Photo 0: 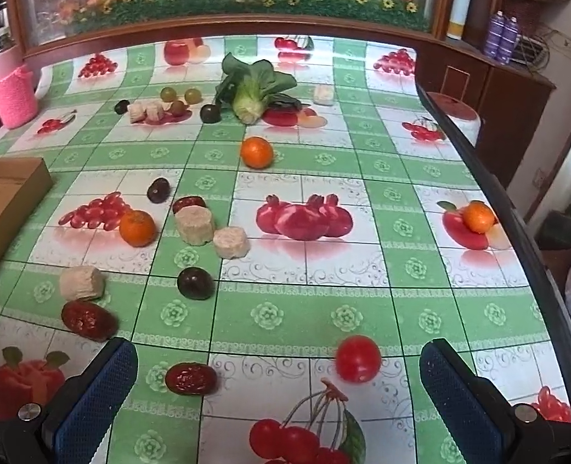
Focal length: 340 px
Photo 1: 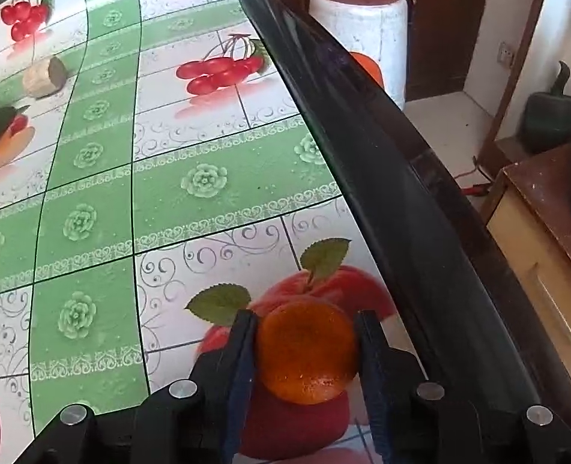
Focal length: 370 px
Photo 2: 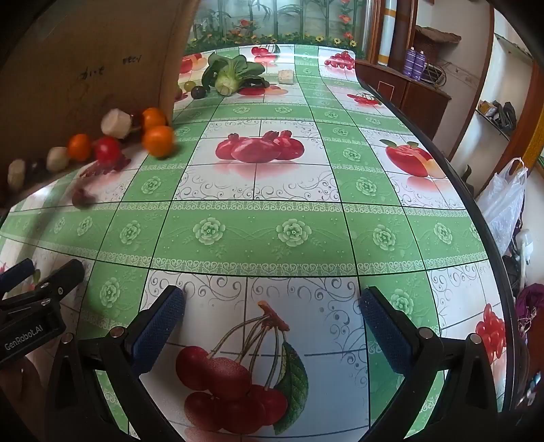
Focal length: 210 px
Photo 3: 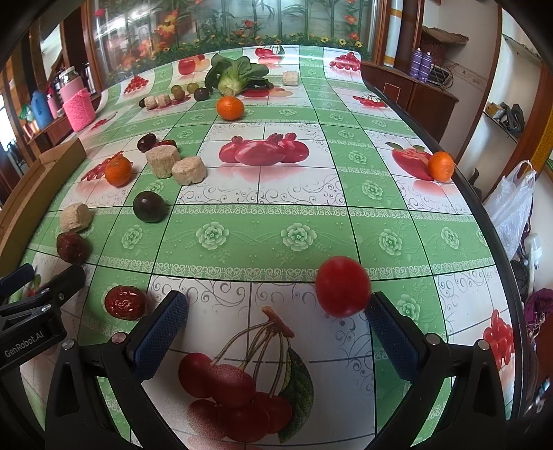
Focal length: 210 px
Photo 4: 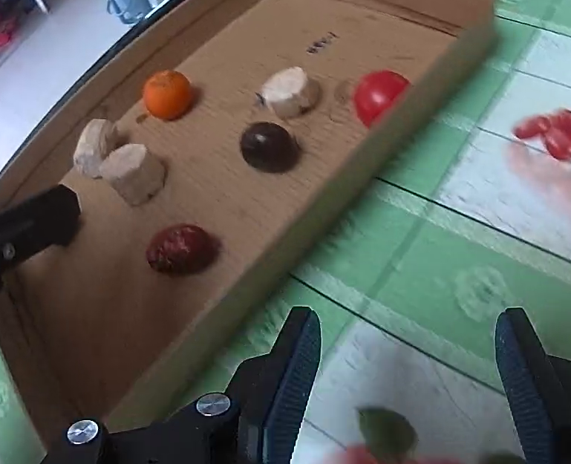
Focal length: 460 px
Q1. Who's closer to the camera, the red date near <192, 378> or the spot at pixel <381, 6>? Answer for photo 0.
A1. The red date near <192, 378> is closer to the camera.

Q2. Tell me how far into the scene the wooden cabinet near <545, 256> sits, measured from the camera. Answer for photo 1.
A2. The wooden cabinet near <545, 256> sits about 25.1 inches away.

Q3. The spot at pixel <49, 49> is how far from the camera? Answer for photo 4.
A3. It's about 98.9 inches away.

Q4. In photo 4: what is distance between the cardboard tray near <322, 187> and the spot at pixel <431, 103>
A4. My estimate is 2.9 inches.

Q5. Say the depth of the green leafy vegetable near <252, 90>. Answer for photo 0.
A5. Depth: 16.5 inches.

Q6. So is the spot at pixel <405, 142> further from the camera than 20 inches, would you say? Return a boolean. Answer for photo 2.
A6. false

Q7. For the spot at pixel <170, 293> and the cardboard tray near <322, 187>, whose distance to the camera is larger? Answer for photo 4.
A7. It's the spot at pixel <170, 293>.

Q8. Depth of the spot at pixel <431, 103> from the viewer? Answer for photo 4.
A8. The spot at pixel <431, 103> sits about 7.8 inches away.

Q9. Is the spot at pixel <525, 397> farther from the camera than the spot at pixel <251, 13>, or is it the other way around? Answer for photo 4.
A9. It would be the spot at pixel <251, 13>.

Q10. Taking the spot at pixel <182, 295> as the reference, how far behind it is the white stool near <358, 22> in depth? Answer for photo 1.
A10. I'd say 26.6 inches.

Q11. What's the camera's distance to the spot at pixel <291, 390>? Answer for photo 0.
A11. I'd estimate 7.8 inches.

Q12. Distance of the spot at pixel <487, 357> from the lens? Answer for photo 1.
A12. Its depth is about 4.4 inches.

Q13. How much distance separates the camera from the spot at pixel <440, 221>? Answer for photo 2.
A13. Estimated at 5.6 inches.

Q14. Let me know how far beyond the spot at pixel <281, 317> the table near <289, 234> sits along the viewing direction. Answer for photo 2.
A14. About 1.3 inches.

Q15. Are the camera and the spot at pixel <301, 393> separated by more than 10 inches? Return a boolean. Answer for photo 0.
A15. false

